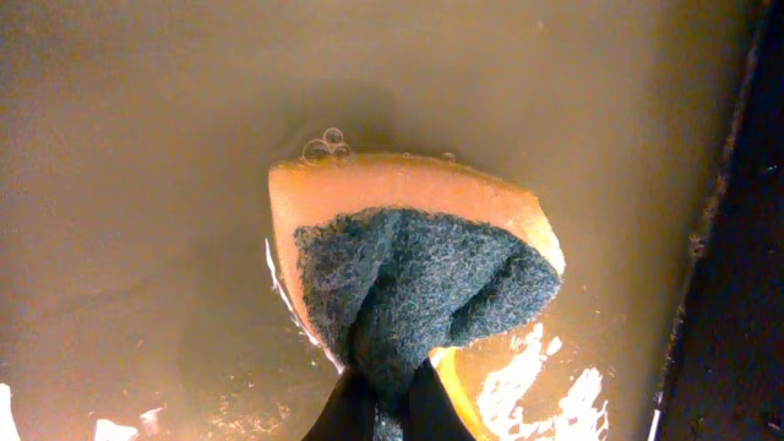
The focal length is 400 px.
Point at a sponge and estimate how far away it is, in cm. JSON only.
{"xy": [418, 243], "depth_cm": 7.8}
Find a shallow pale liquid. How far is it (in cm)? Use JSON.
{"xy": [173, 92], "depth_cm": 7.8}
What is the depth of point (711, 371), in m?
0.097
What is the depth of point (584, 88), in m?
0.089
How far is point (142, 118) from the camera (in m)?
0.078
